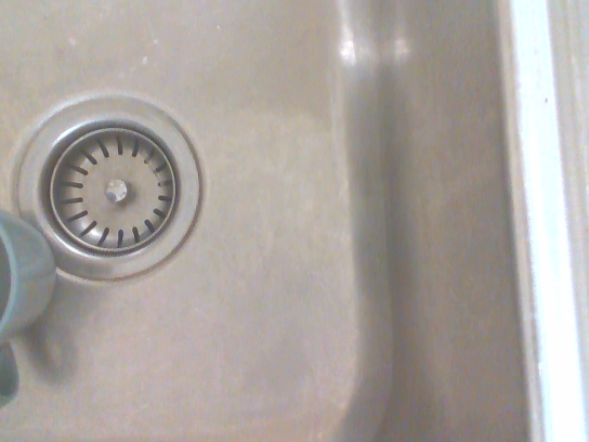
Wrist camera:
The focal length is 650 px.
For the drain strainer seen at 107,182, the width is 4.2 inches.
From the lens, the drain strainer seen at 107,182 is about 16.6 inches away.
